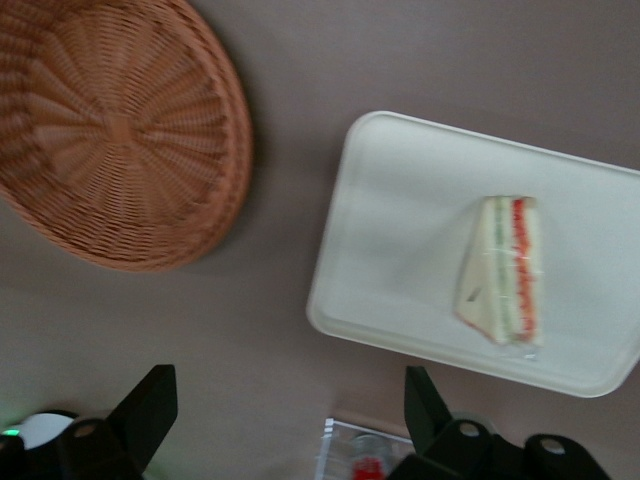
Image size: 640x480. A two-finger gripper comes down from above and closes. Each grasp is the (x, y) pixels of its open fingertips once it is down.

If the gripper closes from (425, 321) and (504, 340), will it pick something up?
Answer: No

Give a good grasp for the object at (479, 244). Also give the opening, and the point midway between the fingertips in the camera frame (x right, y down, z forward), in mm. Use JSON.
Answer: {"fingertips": [[467, 327], [551, 304]], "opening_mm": 76, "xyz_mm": [173, 66, 359]}

